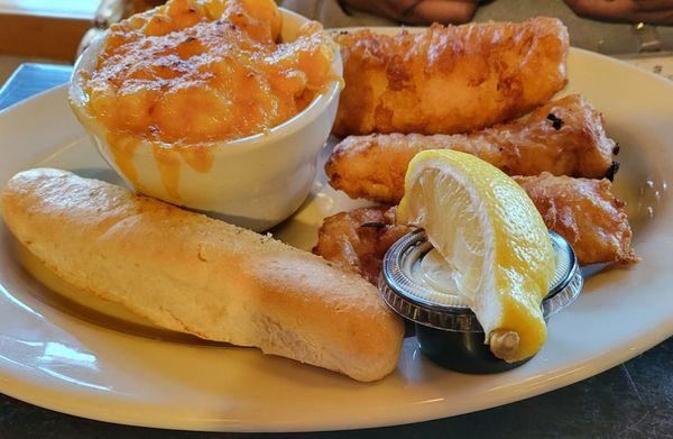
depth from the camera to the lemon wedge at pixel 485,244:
31 centimeters
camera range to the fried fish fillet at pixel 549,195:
41 centimeters
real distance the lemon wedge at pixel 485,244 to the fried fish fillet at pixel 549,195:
10 centimeters
